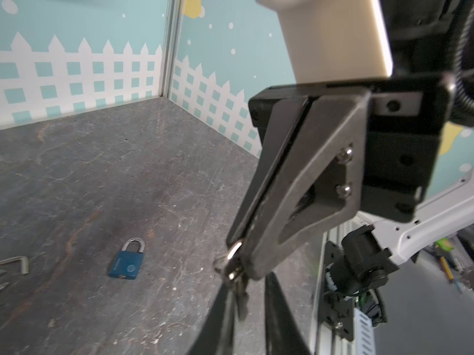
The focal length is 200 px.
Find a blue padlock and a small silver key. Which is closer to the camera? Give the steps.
Blue padlock: pixel (126, 265), depth ~ 30.4 cm
Small silver key: pixel (242, 295), depth ~ 8.2 cm
Depths: 8.2 < 30.4
Closer to the camera: small silver key
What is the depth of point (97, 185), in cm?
39.5
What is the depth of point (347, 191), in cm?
10.0
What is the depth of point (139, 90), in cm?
70.4
